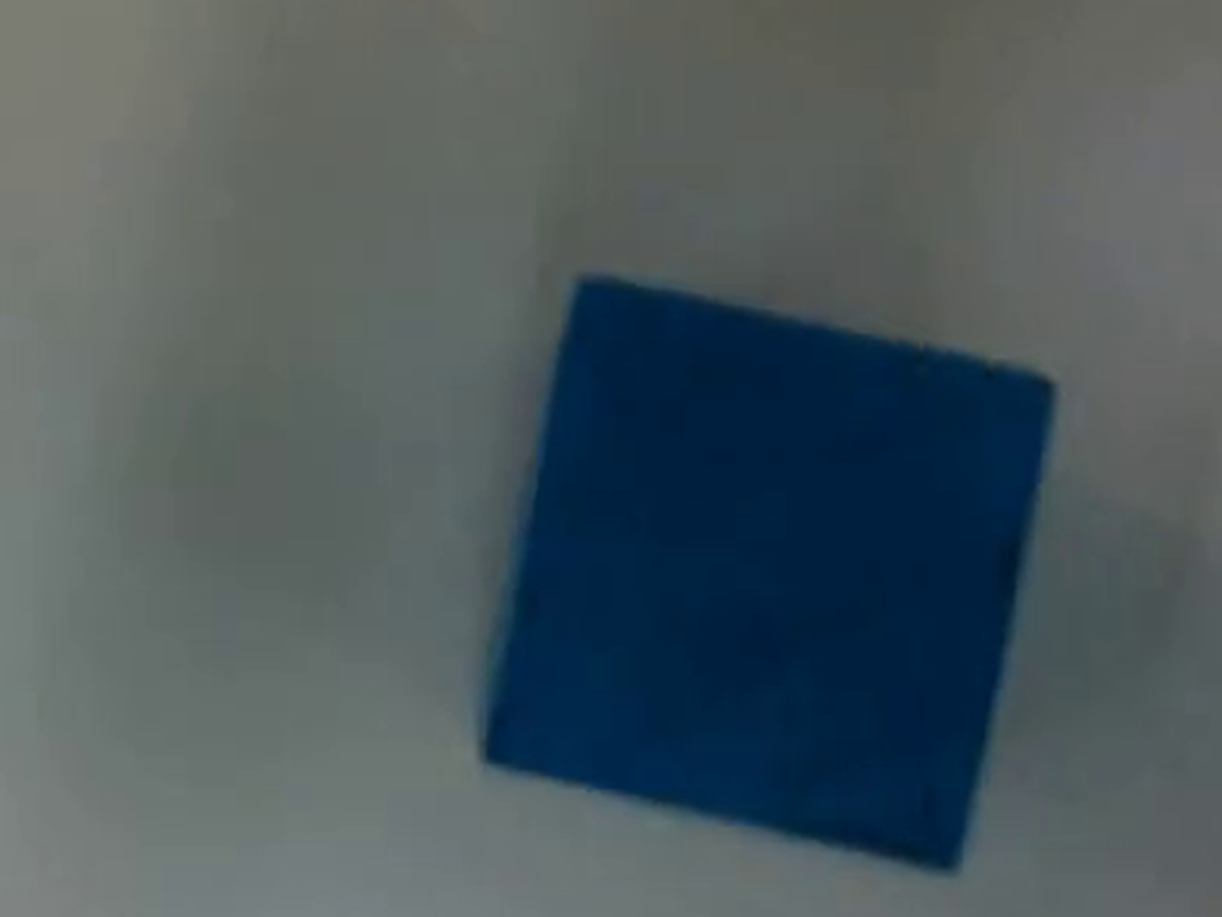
Operator: I need the width of the blue cube.
Robot: 48 mm.
Operator: Compute the depth of the blue cube in camera coordinates.
Robot: 188 mm.
